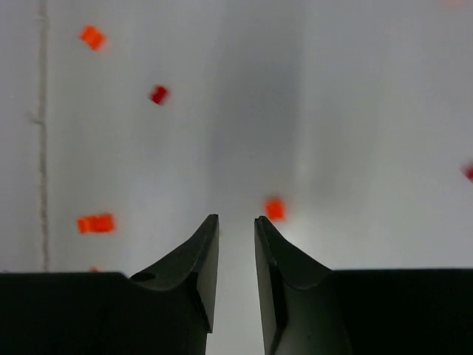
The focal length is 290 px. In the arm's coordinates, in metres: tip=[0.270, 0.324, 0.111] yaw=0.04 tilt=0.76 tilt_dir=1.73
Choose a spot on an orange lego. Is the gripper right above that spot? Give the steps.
Orange lego: at (91, 36)
Going straight down, the gripper lands at: (252, 189)
Error right in the image ~ -0.153 m
Error up in the image ~ 0.146 m
Image right, in the arm's axes = (cos(yaw), sin(yaw)) = (cos(0.04), sin(0.04)) = (0.999, 0.040)
Image up, in the arm's axes = (-sin(yaw), cos(yaw)) = (-0.040, 0.999)
Move = error right * image right + error up * image up = -0.153 * (0.999, 0.040) + 0.146 * (-0.040, 0.999) = (-0.159, 0.140) m
Target = tip + move = (0.270, 0.324) + (-0.159, 0.140) = (0.111, 0.464) m
Length of the move = sqrt((-0.159)**2 + 0.140**2) = 0.212 m
Lined up (within 0.02 m)? 0.212 >= 0.02, so no
